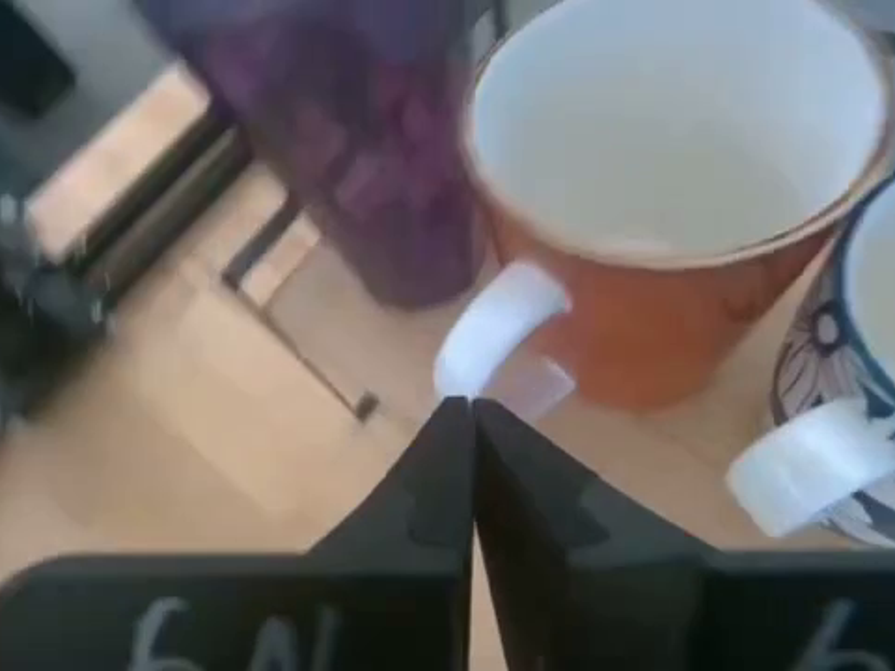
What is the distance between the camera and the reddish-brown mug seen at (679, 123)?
14.7 centimetres
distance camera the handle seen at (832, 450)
11.8 centimetres
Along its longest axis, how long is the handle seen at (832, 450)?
3.2 centimetres
